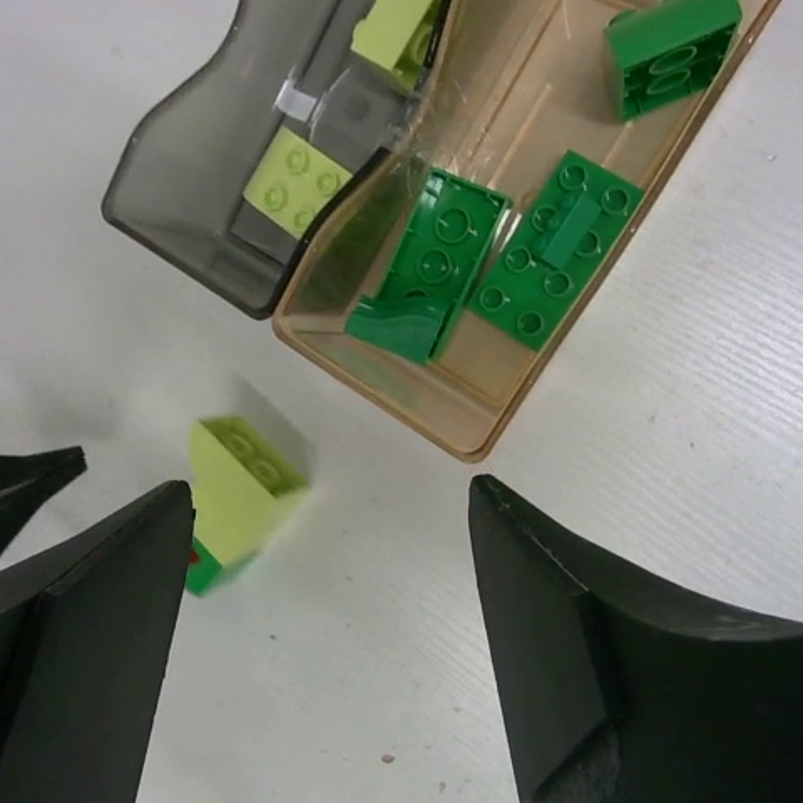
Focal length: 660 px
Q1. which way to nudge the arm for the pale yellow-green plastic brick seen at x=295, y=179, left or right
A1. Left.

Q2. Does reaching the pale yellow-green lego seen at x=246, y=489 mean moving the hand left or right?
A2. Left.

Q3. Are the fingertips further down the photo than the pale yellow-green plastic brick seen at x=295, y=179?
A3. Yes.

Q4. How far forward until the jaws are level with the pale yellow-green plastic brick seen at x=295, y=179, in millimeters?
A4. 147mm.

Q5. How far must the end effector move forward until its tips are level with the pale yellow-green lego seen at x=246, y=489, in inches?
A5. 2.4in.

